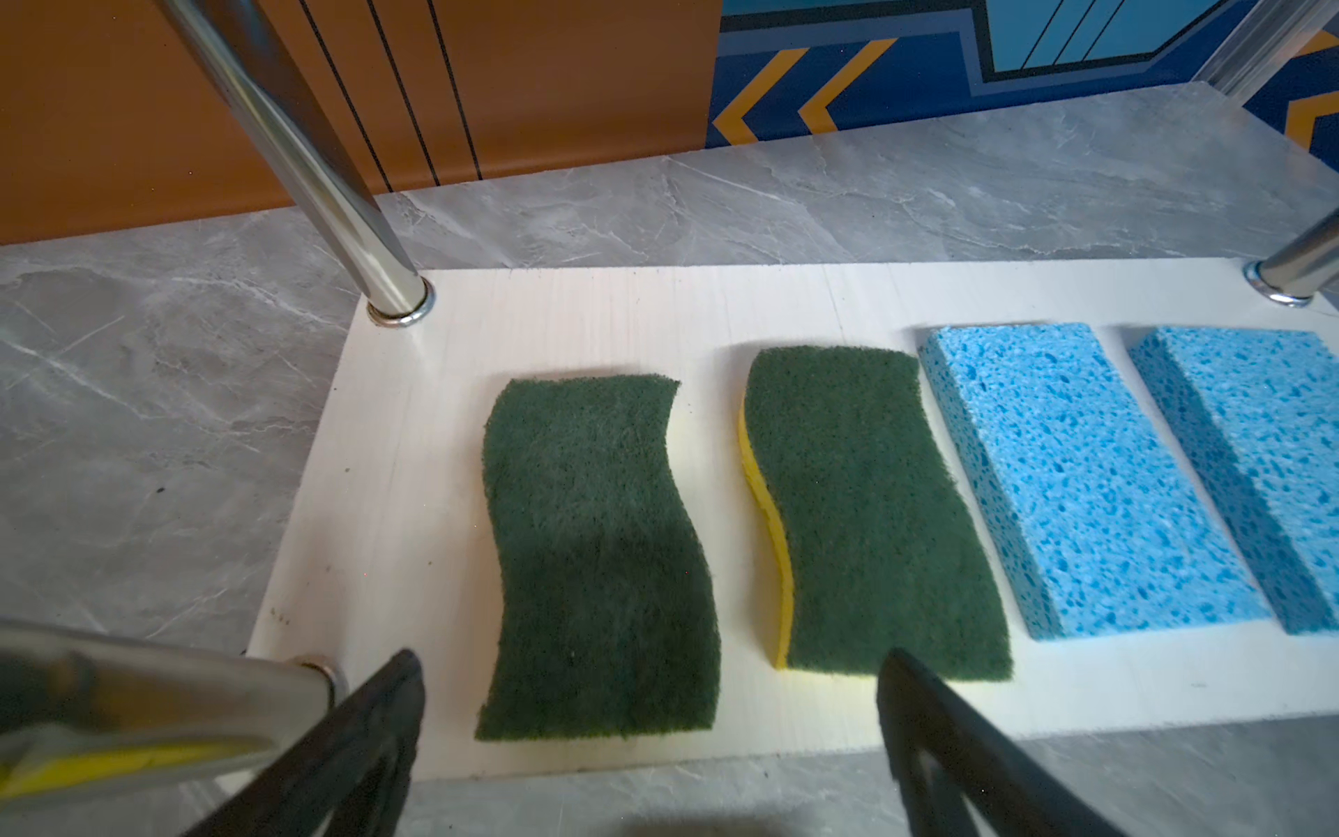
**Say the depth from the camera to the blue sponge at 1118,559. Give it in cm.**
16.5 cm or so.

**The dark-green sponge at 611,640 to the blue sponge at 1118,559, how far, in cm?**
Somewhere around 17.9 cm.

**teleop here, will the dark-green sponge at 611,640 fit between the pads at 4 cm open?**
No

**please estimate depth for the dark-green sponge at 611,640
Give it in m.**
It's roughly 0.139 m from the lens.

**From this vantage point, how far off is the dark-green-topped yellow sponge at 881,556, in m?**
It's 0.151 m away.

